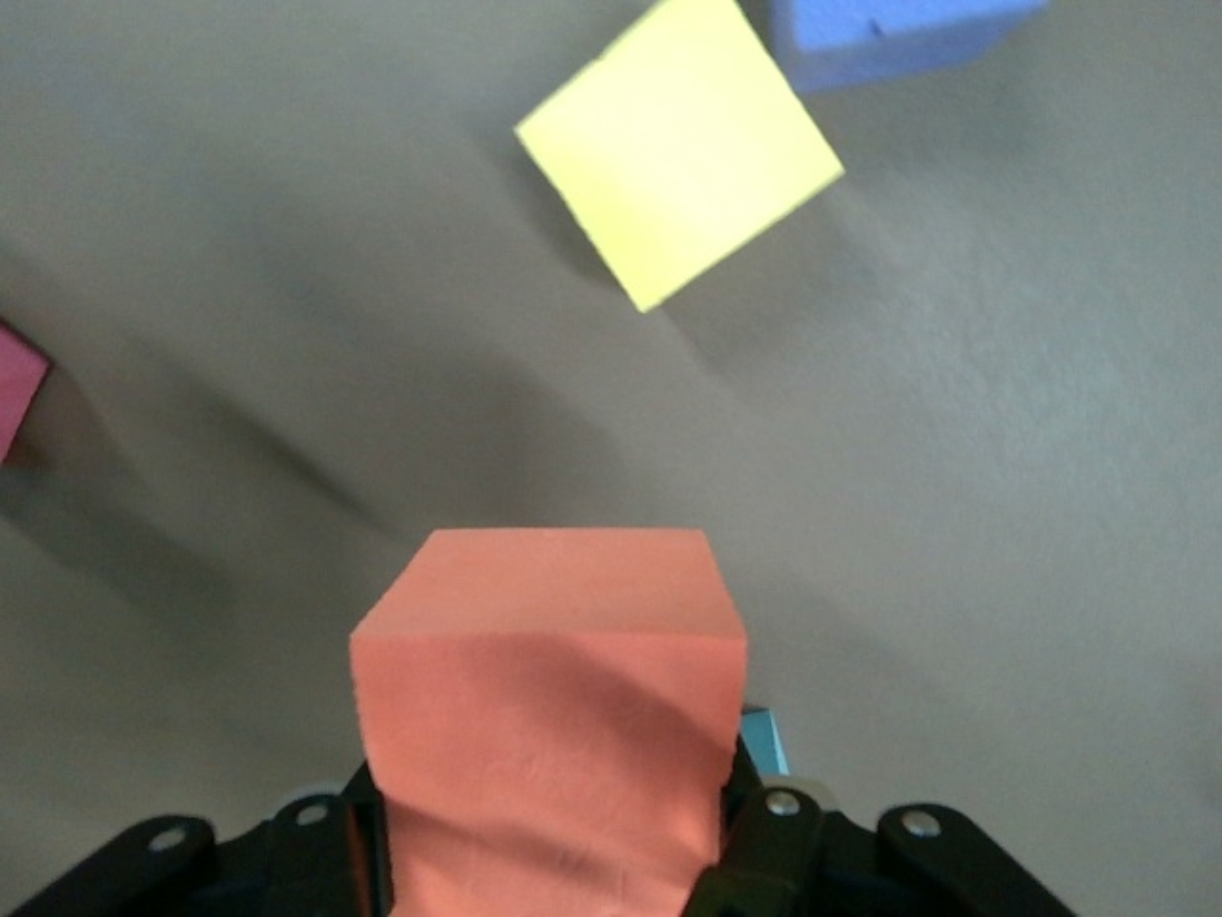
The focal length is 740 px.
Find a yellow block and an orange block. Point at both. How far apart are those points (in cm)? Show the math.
Yellow block: pixel (680, 144), depth ≈ 18.7 cm
Orange block: pixel (548, 677), depth ≈ 10.9 cm
Offset in the image plane ≈ 11.5 cm
Depth offset = 18.7 - 10.9 = 7.8 cm
Total distance = √(offset in the image plane² + depth offset²) = √(11.5² + 7.8²) = 13.9 cm
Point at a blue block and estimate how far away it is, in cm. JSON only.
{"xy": [829, 42], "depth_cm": 17.8}
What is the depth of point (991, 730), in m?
0.283
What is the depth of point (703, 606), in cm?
12.1
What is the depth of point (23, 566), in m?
0.312
